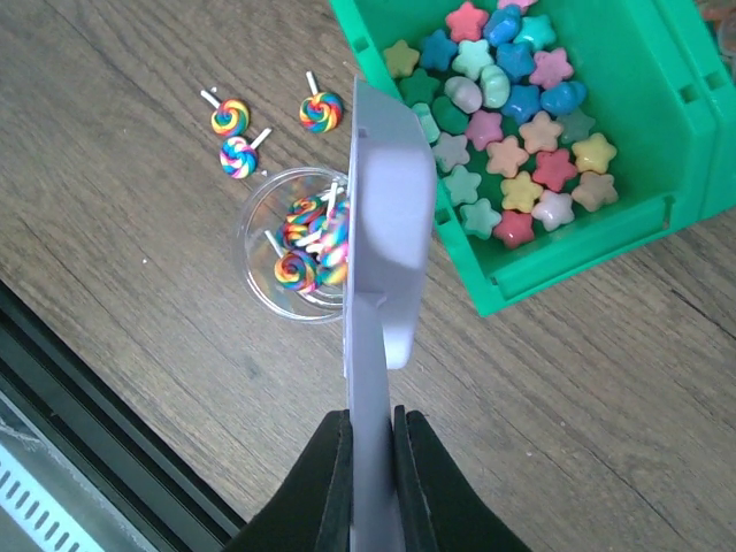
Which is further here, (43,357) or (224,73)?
(43,357)

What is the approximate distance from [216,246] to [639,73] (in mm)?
261

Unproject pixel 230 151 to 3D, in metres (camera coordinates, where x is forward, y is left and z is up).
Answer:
(0.297, 0.090, 0.083)

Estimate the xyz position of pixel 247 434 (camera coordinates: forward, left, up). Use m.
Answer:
(0.309, 0.082, -0.110)

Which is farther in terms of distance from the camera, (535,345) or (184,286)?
(184,286)

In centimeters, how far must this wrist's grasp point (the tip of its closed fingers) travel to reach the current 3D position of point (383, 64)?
17.2

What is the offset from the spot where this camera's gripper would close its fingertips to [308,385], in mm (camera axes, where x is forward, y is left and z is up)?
(205, 40, -39)

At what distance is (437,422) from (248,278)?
15.6 cm

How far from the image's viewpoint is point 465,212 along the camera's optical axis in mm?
262

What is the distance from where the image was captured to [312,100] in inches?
11.29

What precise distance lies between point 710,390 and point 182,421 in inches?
13.32

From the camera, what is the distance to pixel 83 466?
330 mm

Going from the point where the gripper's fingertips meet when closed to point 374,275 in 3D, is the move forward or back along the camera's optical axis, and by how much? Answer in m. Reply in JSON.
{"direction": "forward", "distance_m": 0.032}

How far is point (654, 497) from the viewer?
0.264 m

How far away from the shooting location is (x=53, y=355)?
0.334 metres

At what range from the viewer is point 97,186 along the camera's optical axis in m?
0.323

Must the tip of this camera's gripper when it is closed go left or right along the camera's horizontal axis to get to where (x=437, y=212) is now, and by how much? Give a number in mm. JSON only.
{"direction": "right", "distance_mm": 31}

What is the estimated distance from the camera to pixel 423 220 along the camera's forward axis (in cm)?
12.4

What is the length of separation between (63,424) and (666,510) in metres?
0.415

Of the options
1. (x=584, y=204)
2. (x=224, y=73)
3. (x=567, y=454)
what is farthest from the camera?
(x=224, y=73)

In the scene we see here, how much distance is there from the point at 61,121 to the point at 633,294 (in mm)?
407

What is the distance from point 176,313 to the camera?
31.6 centimetres

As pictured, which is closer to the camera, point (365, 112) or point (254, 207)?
point (365, 112)

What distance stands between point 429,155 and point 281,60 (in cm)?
21.9

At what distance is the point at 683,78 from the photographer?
0.605 feet

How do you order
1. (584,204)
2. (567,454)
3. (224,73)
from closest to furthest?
(584,204) < (567,454) < (224,73)

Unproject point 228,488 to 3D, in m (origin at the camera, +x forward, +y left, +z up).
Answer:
(0.314, 0.097, -0.150)
